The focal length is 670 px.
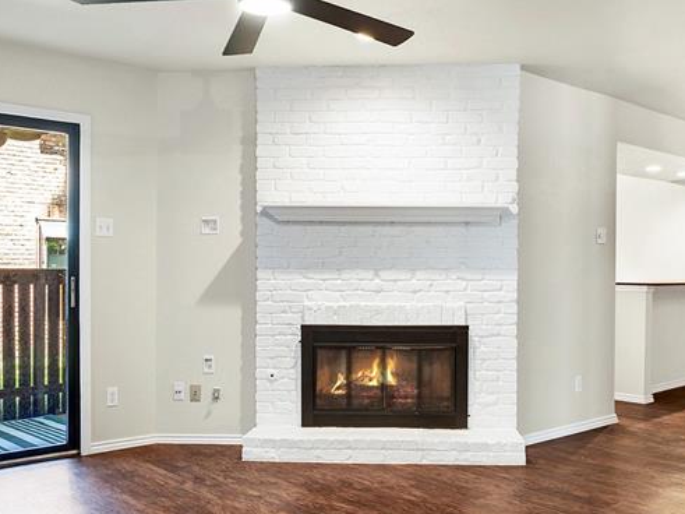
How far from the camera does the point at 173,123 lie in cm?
483

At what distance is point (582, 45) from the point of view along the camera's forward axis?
13.1 ft

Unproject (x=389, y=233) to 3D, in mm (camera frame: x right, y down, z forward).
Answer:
(332, -150, 4507)

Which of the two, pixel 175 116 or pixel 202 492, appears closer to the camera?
pixel 202 492

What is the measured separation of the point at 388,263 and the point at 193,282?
55.0 inches

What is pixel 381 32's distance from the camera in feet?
8.98

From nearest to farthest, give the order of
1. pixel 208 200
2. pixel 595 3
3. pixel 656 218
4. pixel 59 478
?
pixel 595 3 < pixel 59 478 < pixel 208 200 < pixel 656 218

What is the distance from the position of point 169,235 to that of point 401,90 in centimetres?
191

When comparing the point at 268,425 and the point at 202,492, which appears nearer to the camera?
the point at 202,492

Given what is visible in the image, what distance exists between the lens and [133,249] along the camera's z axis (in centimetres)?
476

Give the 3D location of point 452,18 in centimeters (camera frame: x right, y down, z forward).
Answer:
(61, -128, 363)

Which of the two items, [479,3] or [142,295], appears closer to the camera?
[479,3]

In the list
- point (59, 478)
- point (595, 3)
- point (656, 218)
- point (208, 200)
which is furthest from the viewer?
point (656, 218)

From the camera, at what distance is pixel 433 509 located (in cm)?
335

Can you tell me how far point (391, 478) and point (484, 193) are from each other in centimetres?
191

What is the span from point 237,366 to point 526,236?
2.23 metres

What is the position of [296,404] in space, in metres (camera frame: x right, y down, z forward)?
(-0.30, 1.01, 4.52)

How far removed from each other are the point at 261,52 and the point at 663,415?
4.29 m

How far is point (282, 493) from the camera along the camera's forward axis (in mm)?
3648

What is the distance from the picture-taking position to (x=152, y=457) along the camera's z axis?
14.5 feet

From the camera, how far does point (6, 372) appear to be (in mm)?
4632

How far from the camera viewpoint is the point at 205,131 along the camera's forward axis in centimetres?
479

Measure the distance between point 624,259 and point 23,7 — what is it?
6.19m
